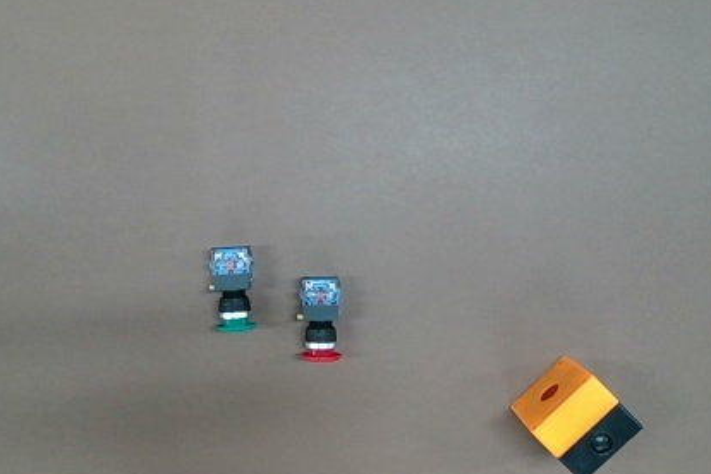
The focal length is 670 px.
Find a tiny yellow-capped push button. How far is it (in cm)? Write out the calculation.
Position in the image: (569, 409)
Edge pixels: (540, 380), (610, 454)
Span in pixels = √((610 − 540)² + (454 − 380)²) = 102 px
Physical span ≈ 8.8 cm
Distance = focal length × physical span / span in pixels = 670 × 8.8 / 102 = 57.8 cm
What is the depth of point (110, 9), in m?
0.60
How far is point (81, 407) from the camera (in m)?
0.65
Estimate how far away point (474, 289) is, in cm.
62.5
